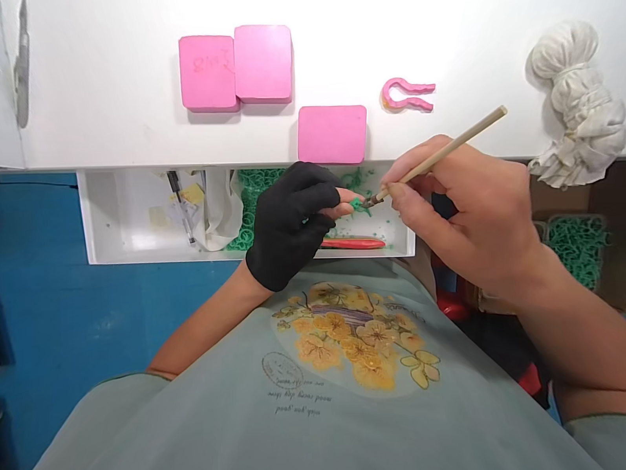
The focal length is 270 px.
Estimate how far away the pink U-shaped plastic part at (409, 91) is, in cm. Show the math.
Endpoints: (380, 91), (434, 91)
Physical size ≈ 5.8 cm
Size in the image = 434 − 380 = 54 px
Distance = focal length × physical size ÷ size in the image = 270 × 5.8 ÷ 54 = 29.0 cm
